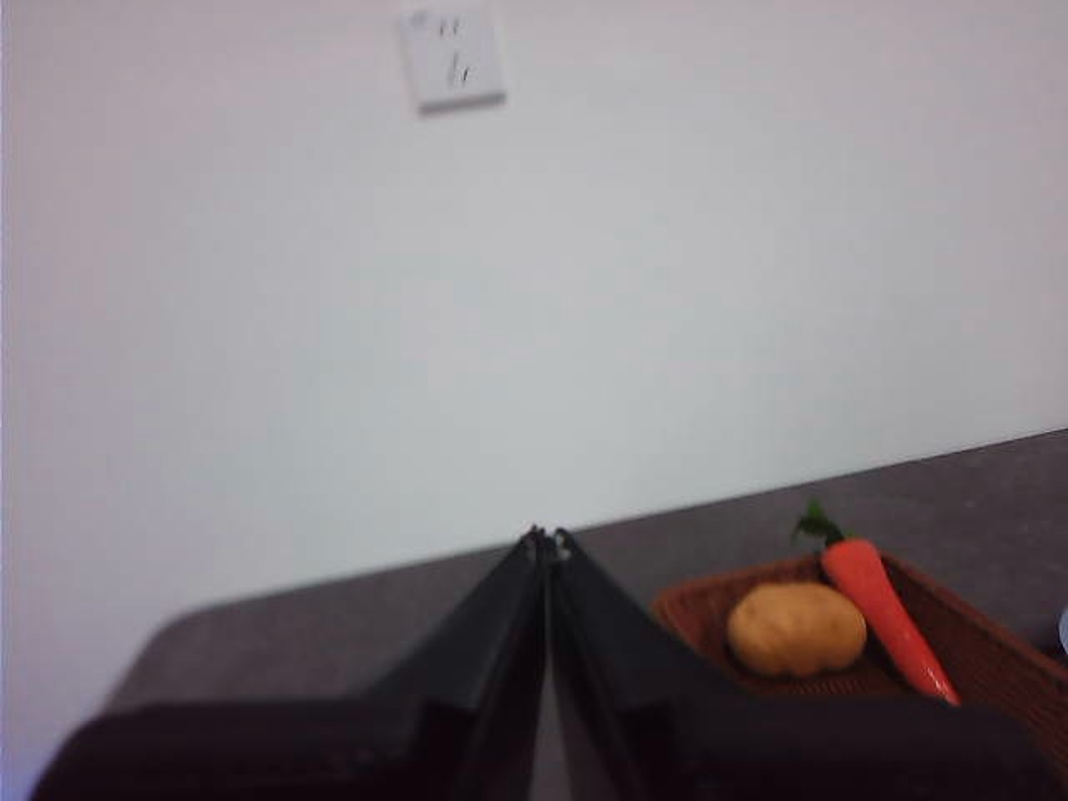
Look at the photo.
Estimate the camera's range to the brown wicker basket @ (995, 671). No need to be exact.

47 cm.

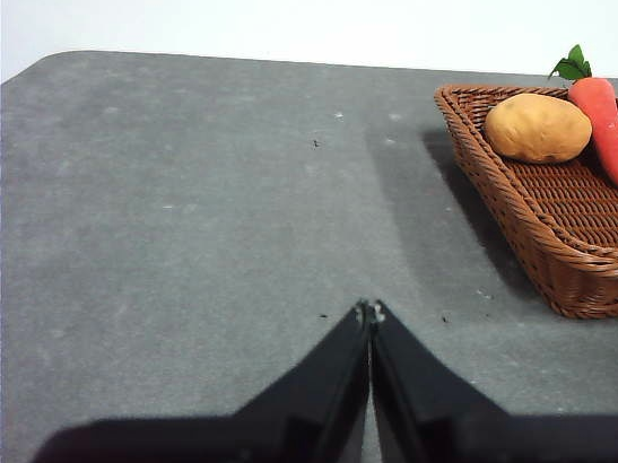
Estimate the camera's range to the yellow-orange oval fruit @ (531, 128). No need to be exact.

45 cm.

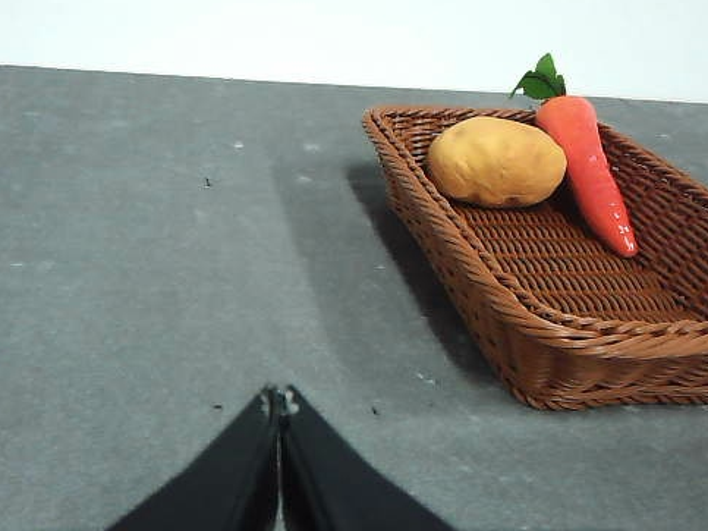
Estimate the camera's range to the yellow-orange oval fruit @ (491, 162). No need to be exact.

45 cm.

